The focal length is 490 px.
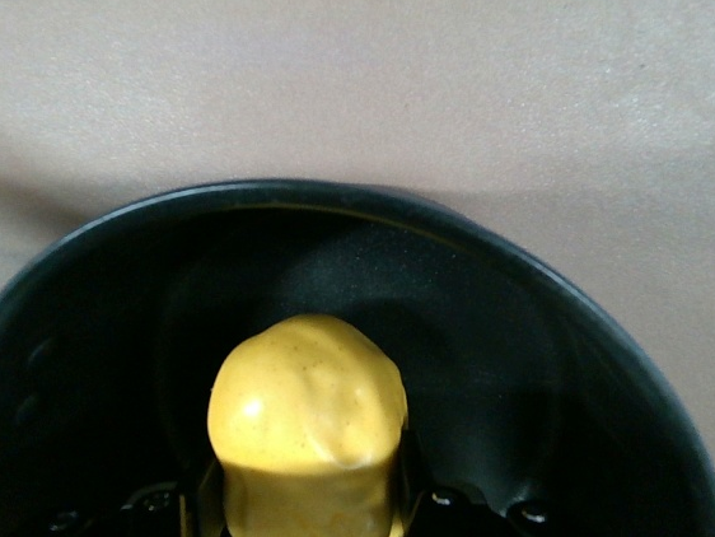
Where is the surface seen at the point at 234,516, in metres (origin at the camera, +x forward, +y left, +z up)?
(0.135, 0.034, -0.069)

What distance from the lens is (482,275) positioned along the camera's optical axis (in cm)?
16.1

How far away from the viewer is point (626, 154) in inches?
5.99

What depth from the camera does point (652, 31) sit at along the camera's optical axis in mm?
144

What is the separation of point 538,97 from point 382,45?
0.167 feet

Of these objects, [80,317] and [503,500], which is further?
[503,500]

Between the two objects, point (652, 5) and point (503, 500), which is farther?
point (503, 500)

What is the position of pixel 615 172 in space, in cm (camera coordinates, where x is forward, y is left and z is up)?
(15.4, -8.0, 3.0)

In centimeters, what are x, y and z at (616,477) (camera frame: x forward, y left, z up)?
(12.6, -6.6, -5.4)

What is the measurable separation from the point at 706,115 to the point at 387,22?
0.325ft

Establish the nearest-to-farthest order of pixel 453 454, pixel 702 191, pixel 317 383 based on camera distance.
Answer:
pixel 317 383, pixel 702 191, pixel 453 454

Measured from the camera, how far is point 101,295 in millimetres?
137

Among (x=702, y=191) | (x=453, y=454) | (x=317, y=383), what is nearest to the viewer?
(x=317, y=383)

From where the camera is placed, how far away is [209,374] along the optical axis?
0.188m

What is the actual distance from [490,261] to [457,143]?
0.082m

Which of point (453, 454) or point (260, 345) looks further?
point (453, 454)

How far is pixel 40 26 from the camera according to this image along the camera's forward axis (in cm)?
16.8

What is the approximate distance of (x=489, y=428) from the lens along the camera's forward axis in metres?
0.173

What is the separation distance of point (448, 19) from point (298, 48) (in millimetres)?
47

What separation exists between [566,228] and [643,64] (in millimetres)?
52

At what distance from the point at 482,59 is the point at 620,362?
0.346 feet

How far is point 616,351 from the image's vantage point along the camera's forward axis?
0.082m

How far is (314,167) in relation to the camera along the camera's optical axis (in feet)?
0.540
